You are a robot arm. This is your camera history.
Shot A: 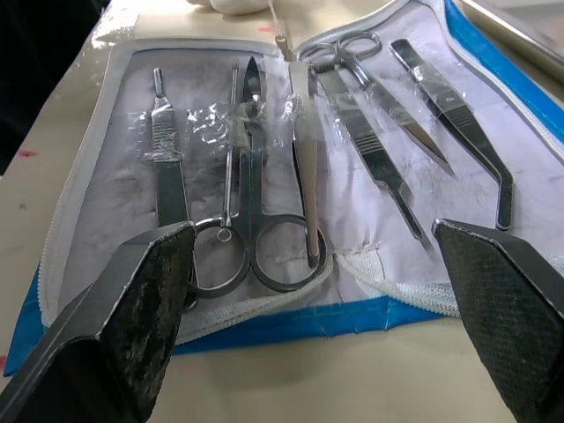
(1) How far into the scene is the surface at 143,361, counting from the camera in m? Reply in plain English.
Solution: The surface at 143,361 lies at roughly 0.064 metres from the camera.
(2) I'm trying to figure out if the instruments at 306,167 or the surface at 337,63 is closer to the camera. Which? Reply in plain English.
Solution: Between the instruments at 306,167 and the surface at 337,63, the one that comes first in depth is the instruments at 306,167.
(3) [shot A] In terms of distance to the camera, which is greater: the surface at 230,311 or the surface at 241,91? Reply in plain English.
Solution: Out of the surface at 230,311 and the surface at 241,91, the one further from the camera is the surface at 241,91.
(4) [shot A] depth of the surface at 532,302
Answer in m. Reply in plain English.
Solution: Looking through the camera, the surface at 532,302 is about 0.062 metres away.
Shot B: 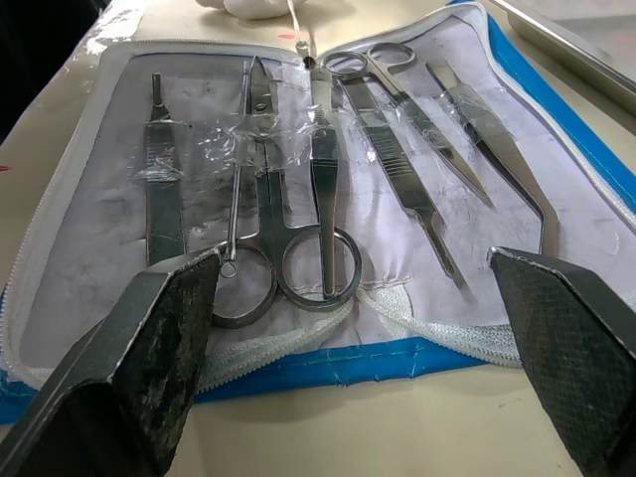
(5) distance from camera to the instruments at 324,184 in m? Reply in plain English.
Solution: The camera sees the instruments at 324,184 at a depth of 0.124 metres.
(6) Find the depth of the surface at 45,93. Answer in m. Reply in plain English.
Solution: The surface at 45,93 appears at a camera distance of 0.165 metres.
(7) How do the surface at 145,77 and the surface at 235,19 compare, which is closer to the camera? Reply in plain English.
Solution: Depth-wise, of the surface at 145,77 and the surface at 235,19, the nearer is the surface at 145,77.
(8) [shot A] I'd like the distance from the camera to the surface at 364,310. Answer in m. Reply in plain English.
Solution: From where the picture was taken, the surface at 364,310 is about 0.099 metres away.
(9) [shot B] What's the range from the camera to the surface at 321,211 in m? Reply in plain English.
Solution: The surface at 321,211 lies at roughly 0.118 metres from the camera.
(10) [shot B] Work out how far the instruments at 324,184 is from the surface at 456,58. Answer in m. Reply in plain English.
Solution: The instruments at 324,184 and the surface at 456,58 sit about 0.108 metres from each other.
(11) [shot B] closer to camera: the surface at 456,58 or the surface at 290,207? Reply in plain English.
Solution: Of the surface at 290,207 and the surface at 456,58, the one nearer the lens is the surface at 290,207.
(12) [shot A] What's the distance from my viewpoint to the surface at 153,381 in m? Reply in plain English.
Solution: The surface at 153,381 is at a depth of 0.070 metres.
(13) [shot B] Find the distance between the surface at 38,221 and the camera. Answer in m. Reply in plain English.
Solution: From where the picture was taken, the surface at 38,221 is about 0.105 metres away.
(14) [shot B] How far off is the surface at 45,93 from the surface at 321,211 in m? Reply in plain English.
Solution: The Euclidean distance from the surface at 321,211 to the surface at 45,93 measures 0.138 metres.
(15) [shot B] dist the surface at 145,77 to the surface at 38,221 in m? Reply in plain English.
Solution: distance from the surface at 145,77 to the surface at 38,221 is roughly 0.085 metres
